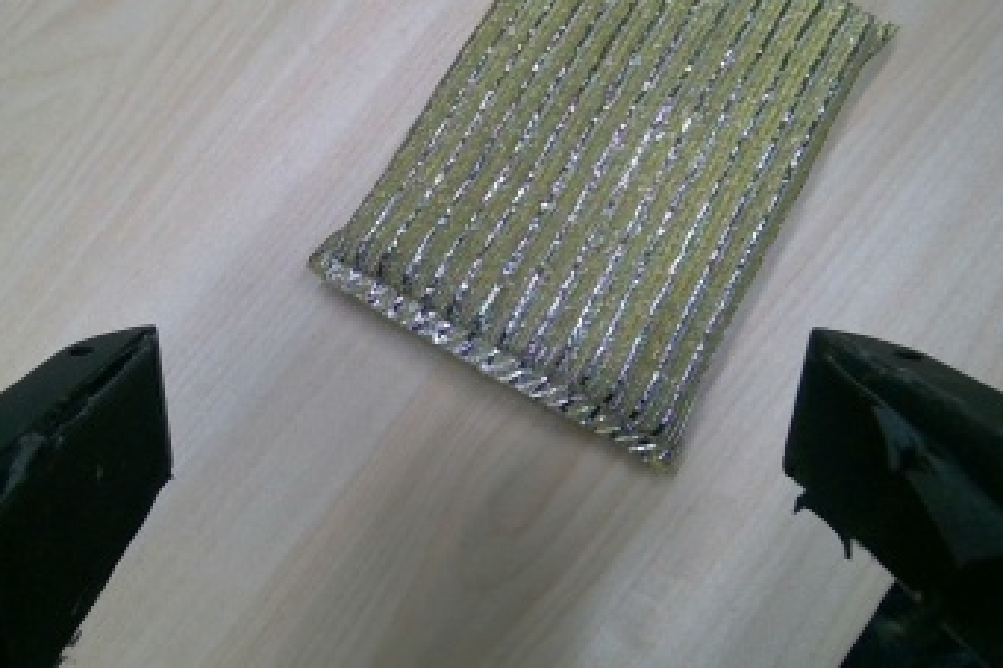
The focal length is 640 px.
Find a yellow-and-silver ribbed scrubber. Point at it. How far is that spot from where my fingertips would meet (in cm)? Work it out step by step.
Where the fingertips would meet: at (472, 357), depth ≈ 11.4 cm
Yellow-and-silver ribbed scrubber: at (554, 236), depth ≈ 16.0 cm
Ahead = object depth − fingertip depth = 16.0 − 11.4 = 4.6 cm
Right of the fingertips ≈ 2.5 cm
Down from the fingertips ≈ -2.7 cm
Straight-line distance = √(ahead² + right² + down²) = √(4.6² + 2.5² + (-2.7)²) = 5.9 cm
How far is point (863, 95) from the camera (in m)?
0.163
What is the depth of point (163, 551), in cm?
15.2
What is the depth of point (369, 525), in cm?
15.0
